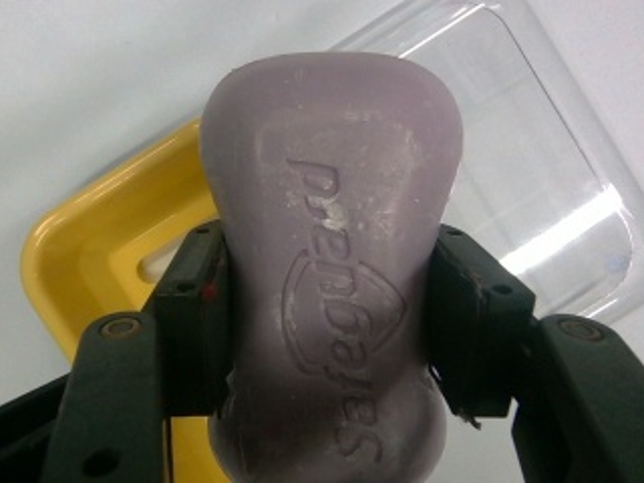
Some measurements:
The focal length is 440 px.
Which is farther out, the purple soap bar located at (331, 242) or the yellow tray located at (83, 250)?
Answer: The yellow tray.
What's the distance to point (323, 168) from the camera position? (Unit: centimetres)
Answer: Approximately 7.8 cm.
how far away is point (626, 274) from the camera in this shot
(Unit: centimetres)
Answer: Approximately 18.1 cm.
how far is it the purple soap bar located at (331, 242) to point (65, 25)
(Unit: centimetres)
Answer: Approximately 15.1 cm.
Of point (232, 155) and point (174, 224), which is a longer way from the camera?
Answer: Point (174, 224).
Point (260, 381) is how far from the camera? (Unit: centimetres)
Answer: Approximately 8.2 cm.
